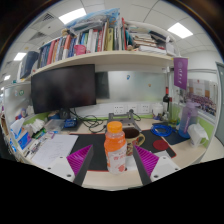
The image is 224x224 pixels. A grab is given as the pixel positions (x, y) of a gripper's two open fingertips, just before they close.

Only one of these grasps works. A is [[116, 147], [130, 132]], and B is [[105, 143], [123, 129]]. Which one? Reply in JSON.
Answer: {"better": "B", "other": "slips"}

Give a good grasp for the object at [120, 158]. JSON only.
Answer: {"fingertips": [[99, 132], [133, 137]]}

